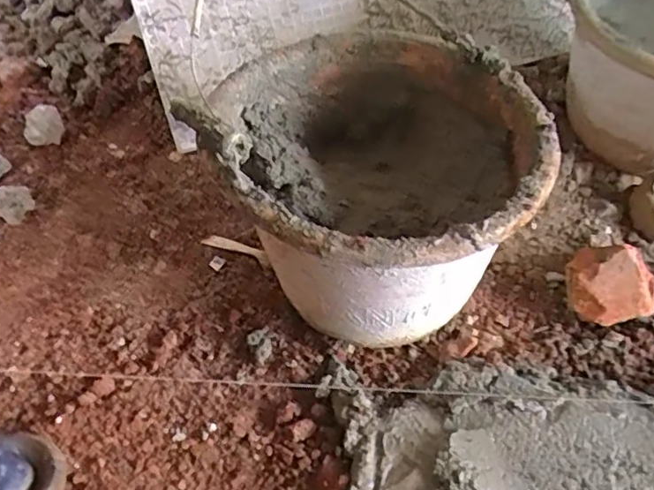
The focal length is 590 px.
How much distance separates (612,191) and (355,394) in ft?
1.257

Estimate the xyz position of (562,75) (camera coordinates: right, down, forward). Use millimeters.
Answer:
(285, -205, 708)

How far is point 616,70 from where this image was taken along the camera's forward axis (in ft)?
1.733

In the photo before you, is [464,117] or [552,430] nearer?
[552,430]

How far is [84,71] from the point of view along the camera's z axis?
0.842 m

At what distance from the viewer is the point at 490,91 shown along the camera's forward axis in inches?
19.69

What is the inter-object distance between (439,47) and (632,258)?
267mm

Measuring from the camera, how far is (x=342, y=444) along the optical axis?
1.613 feet

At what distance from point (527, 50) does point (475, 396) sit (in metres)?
0.488

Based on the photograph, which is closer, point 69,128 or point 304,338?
point 304,338

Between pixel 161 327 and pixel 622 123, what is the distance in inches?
19.46

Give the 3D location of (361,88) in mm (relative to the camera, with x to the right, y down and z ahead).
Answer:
(35, -157, 596)

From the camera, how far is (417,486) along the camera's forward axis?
0.446 m

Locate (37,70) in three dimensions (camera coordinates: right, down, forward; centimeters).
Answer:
(-40.6, -24.6, 84.8)

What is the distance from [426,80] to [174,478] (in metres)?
0.414

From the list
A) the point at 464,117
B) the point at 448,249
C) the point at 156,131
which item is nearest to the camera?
the point at 448,249

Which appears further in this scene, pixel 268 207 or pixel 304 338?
pixel 304 338

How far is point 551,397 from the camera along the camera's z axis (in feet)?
1.582

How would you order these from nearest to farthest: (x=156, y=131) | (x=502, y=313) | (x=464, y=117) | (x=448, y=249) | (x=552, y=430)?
(x=448, y=249), (x=552, y=430), (x=464, y=117), (x=502, y=313), (x=156, y=131)

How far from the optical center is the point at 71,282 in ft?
2.099

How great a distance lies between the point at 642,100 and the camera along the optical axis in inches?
20.67

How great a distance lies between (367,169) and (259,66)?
5.39 inches

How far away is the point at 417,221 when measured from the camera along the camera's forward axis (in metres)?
0.491
